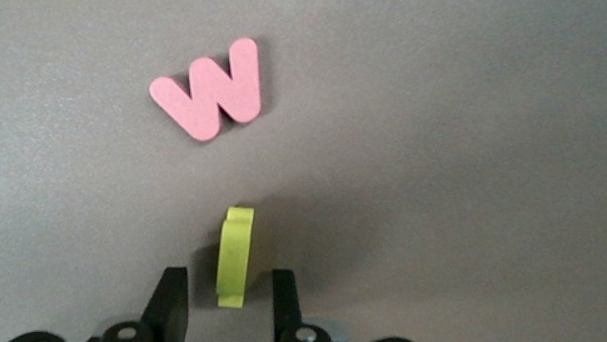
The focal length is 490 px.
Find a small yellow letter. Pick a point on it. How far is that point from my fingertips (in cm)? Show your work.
Where the fingertips would meet: at (227, 311), depth ~ 16.4 cm
Small yellow letter: at (235, 256), depth ~ 14.6 cm
Ahead = object depth - fingertip depth = 14.6 - 16.4 = -1.8 cm
Right of the fingertips ~ 0.4 cm
Down from the fingertips ~ -2.4 cm
Straight-line distance = sqrt(ahead**2 + right**2 + down**2) = sqrt((-1.8)**2 + 0.4**2 + (-2.4)**2) = 3.0 cm
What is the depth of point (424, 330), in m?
0.161
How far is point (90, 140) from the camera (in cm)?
16.0
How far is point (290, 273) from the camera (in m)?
0.155
